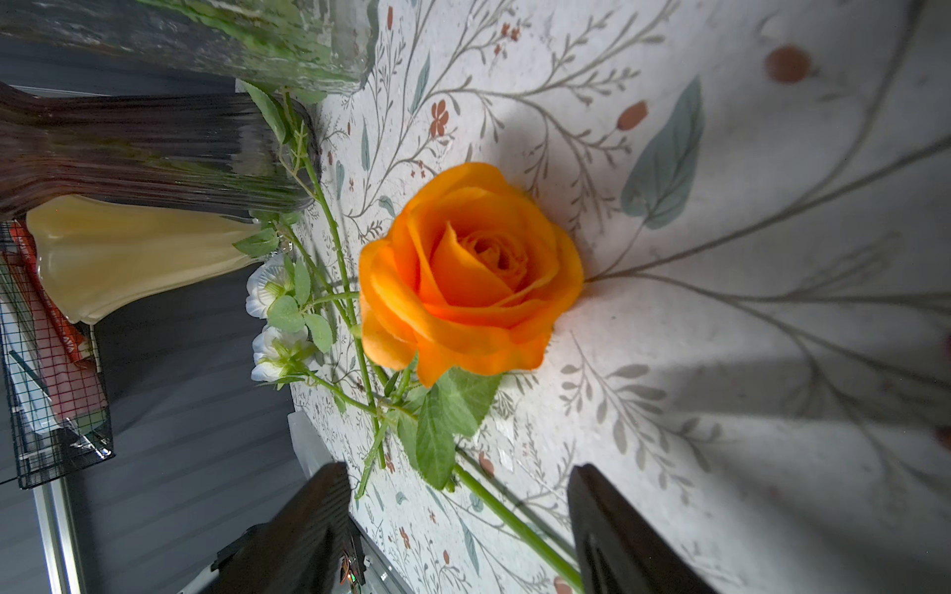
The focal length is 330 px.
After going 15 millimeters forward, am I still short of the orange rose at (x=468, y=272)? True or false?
True.
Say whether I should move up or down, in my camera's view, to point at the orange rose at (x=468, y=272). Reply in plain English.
Up, in the image.
